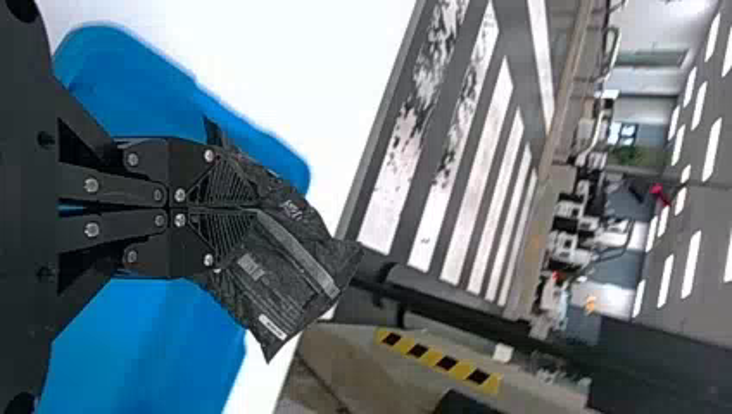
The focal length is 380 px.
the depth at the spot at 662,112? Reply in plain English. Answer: Roughly 7.21 meters from the viewpoint.
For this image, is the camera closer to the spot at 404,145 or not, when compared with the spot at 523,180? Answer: Yes
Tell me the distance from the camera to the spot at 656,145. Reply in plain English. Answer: The spot at 656,145 sits about 7.13 meters away.
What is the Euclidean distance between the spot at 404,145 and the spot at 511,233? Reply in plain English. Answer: About 3.54 meters, straight-line.
